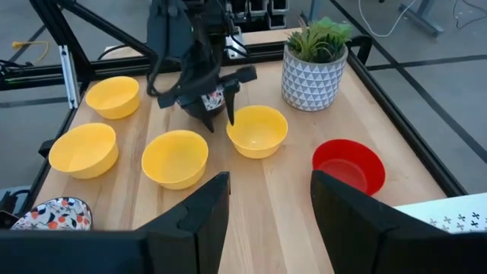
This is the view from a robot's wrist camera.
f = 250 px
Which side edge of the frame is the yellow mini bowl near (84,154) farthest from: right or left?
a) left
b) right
b
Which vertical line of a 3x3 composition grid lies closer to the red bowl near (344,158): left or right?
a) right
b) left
a
